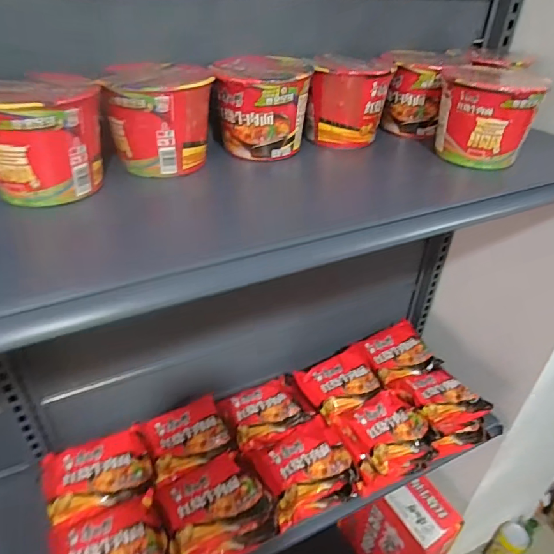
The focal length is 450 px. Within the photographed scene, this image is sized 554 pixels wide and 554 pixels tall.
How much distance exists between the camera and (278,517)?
74.7cm

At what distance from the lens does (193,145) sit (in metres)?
0.538

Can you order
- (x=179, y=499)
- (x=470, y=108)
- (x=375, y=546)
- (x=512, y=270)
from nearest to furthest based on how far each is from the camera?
1. (x=470, y=108)
2. (x=179, y=499)
3. (x=512, y=270)
4. (x=375, y=546)

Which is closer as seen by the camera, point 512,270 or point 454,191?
point 454,191

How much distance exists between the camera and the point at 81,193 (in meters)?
0.480

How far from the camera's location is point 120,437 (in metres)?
0.809

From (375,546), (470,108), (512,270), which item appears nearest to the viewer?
(470,108)

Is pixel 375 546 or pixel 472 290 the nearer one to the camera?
pixel 472 290

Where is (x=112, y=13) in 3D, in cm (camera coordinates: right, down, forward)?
(-21.9, -35.1, 59.7)

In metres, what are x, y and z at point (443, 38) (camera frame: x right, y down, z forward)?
(0.285, -0.409, 0.771)

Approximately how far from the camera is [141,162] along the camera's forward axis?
52.4 centimetres

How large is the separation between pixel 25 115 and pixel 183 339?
67.2cm

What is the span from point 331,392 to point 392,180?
421 mm

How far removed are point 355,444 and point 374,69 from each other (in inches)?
24.25

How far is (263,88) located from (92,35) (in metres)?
0.263

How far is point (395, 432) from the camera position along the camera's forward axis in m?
0.805

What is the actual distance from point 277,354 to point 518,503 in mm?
1104

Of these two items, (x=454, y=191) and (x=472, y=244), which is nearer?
(x=454, y=191)

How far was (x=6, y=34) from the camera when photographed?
1.767ft

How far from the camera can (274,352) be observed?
1099mm

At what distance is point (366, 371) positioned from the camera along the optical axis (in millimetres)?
914

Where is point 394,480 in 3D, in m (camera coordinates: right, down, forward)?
(0.208, 0.358, 0.791)

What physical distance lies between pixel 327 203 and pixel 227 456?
46.8cm
